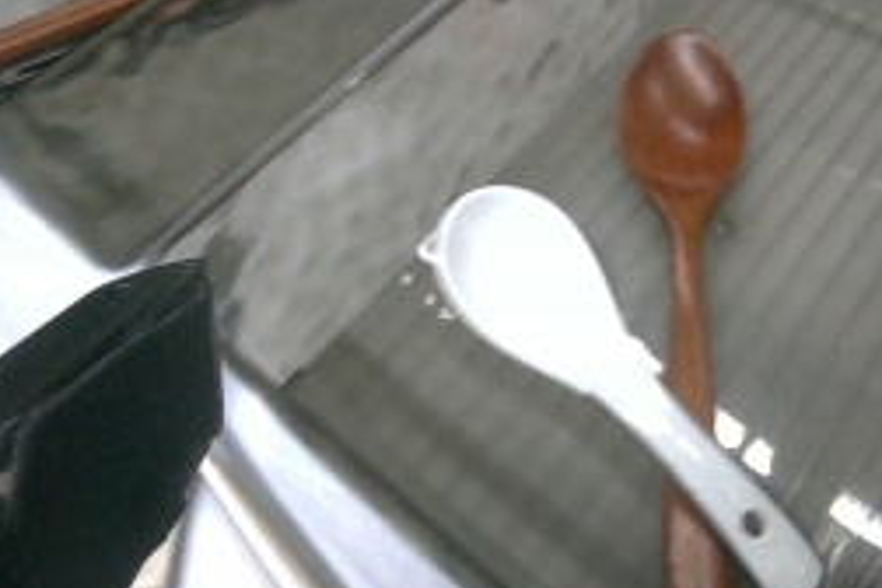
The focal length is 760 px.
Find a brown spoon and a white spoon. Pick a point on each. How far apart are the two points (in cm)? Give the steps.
Brown spoon: at (680, 99), depth: about 24.0 cm
White spoon: at (519, 274), depth: about 21.8 cm
Gap in the image plane: about 7.5 cm
Depth gap = 24.0 - 21.8 = 2.2 cm
Straight-line distance = sqrt(gap in the image plane^2 + depth gap^2) = sqrt(7.5^2 + 2.2^2) = 7.8 cm
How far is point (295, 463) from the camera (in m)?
0.213
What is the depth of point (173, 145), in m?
0.247
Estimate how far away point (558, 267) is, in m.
0.219
